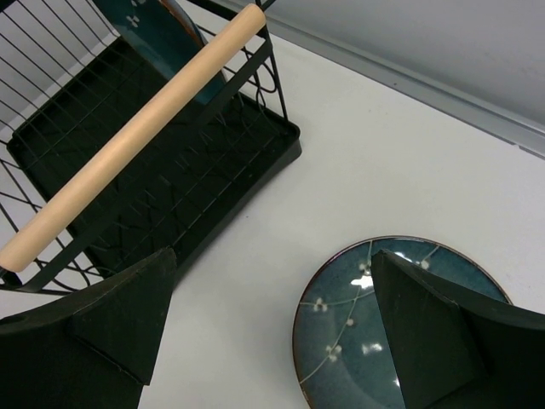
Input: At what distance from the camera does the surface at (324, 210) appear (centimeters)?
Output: 41.4 centimeters
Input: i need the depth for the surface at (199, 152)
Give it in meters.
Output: 0.472 meters
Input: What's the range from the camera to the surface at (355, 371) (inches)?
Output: 12.9 inches
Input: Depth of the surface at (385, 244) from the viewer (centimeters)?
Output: 35.5 centimeters
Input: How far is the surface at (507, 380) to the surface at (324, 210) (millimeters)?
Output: 352 millimeters
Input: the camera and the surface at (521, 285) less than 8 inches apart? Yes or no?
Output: No
